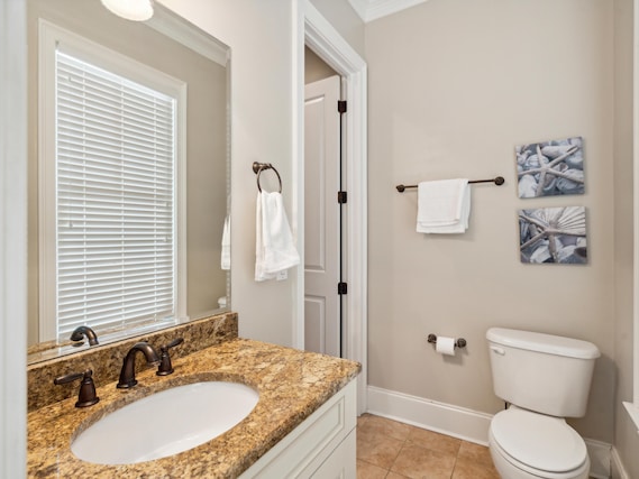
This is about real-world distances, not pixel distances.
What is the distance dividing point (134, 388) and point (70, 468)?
0.29 m

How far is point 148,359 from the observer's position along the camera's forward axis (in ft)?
2.78

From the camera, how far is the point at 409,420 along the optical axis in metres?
2.18

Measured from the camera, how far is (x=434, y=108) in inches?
82.1

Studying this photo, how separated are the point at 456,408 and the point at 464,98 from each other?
6.07 ft

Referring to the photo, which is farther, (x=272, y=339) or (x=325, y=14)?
(x=325, y=14)

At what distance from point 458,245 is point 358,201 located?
673 mm

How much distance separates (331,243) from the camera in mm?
2292

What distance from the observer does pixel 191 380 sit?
93 cm

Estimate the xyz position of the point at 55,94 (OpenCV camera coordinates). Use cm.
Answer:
(-64, -35, 81)

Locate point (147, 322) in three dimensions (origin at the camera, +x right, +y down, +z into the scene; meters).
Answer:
(-0.52, 0.25, 1.02)

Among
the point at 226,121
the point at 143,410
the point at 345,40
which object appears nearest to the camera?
the point at 143,410

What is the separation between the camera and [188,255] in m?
1.14

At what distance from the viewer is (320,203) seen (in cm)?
233

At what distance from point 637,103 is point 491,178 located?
67 centimetres

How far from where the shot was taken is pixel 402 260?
2.20 metres

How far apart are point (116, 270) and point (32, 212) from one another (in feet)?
0.82

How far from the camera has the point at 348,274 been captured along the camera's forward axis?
2.27 metres

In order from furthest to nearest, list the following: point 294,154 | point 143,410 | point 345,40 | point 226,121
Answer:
point 345,40
point 294,154
point 226,121
point 143,410

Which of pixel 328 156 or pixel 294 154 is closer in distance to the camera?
pixel 294 154

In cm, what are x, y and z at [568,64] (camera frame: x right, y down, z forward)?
(128, -90, 176)

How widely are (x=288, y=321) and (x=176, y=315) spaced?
23.0 inches

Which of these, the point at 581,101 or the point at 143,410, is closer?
the point at 143,410
